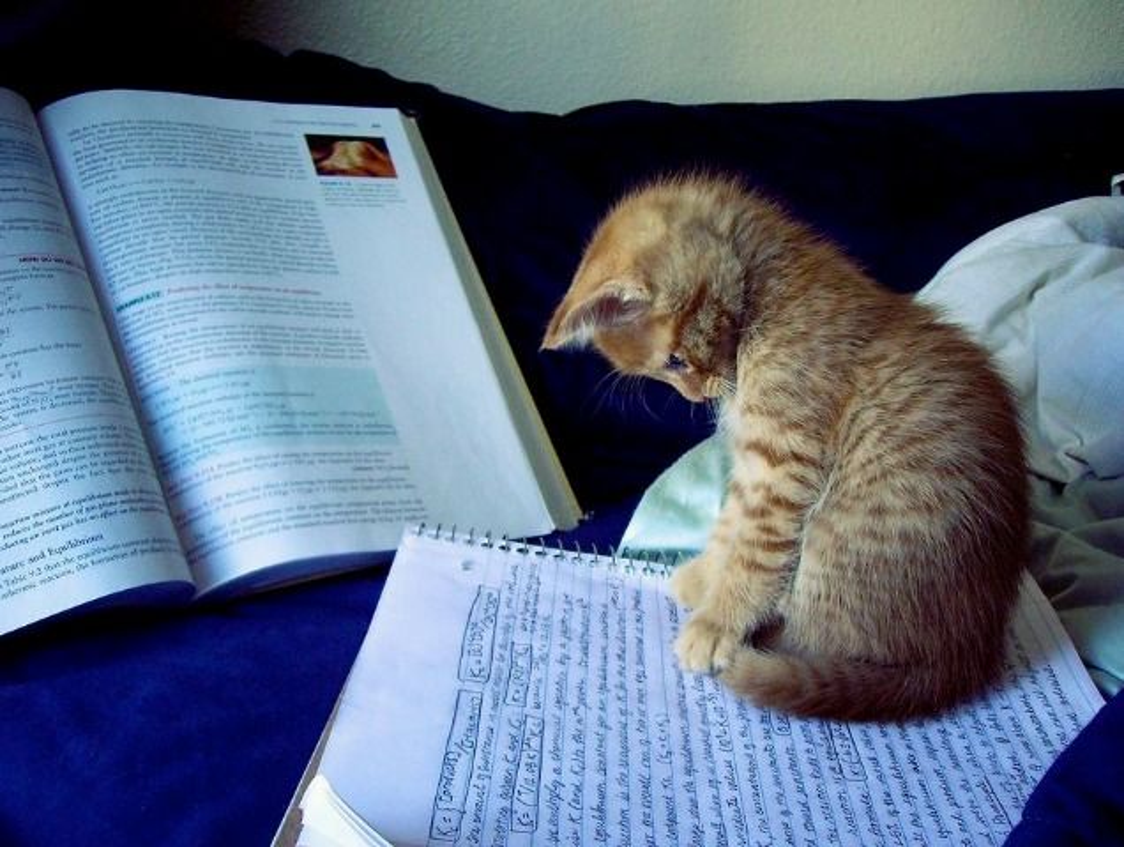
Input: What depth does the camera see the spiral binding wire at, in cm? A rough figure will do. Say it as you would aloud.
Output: Sixty centimetres
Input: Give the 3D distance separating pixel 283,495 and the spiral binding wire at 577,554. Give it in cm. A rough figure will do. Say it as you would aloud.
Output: Twelve centimetres
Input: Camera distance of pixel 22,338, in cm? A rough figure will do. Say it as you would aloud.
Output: Sixty centimetres
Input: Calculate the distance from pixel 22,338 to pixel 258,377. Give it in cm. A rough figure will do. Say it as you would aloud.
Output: Ten centimetres
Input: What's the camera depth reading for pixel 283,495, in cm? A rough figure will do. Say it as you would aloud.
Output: Sixty centimetres
